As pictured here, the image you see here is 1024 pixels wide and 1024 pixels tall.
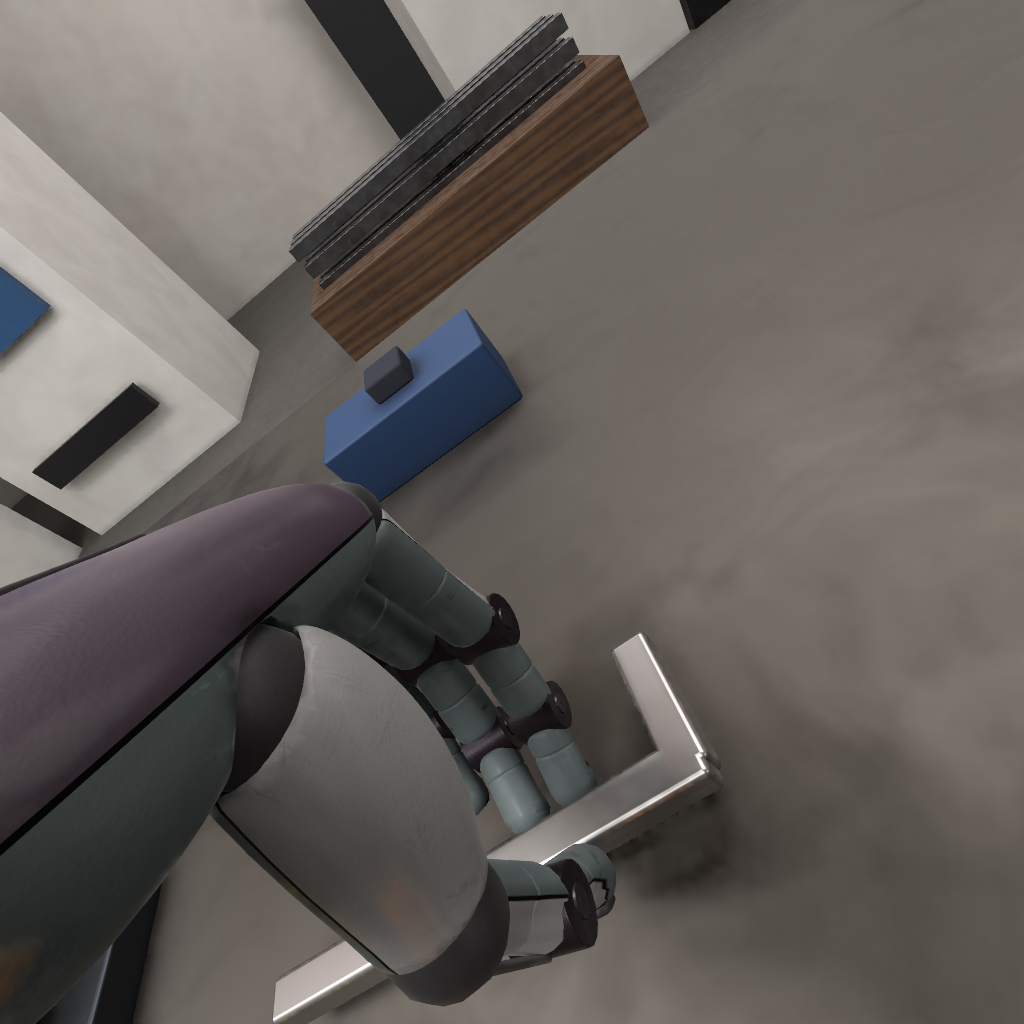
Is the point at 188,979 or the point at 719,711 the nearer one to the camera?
the point at 719,711

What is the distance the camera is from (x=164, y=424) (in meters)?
3.747

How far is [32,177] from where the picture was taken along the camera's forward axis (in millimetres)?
3463

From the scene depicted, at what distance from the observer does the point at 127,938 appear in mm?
253

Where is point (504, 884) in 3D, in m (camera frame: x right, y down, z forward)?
(-0.001, 0.067, 0.106)

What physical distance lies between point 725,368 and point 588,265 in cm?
18.4

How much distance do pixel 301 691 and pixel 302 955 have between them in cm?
19.7

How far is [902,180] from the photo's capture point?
281 mm

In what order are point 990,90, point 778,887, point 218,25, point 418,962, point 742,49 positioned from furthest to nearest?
point 218,25 > point 742,49 > point 990,90 > point 778,887 > point 418,962

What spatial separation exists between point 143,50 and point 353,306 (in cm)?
478.5

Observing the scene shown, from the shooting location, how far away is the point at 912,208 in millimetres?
266

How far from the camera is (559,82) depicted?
243.0cm

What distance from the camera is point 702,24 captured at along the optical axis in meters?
3.384

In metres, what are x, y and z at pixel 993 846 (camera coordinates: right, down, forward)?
(0.107, 0.074, 0.131)

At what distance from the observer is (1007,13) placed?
314mm

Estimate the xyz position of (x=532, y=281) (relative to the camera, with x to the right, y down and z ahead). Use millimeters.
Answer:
(16, -177, 453)

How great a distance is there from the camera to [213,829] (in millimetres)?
282

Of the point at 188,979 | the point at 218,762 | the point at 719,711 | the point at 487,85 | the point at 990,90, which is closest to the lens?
the point at 218,762

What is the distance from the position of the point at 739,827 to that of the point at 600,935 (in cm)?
4.9

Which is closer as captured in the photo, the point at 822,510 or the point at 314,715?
the point at 314,715

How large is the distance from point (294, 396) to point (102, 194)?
4179 millimetres

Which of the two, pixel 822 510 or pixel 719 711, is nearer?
pixel 719 711

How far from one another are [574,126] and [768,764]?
8.980ft
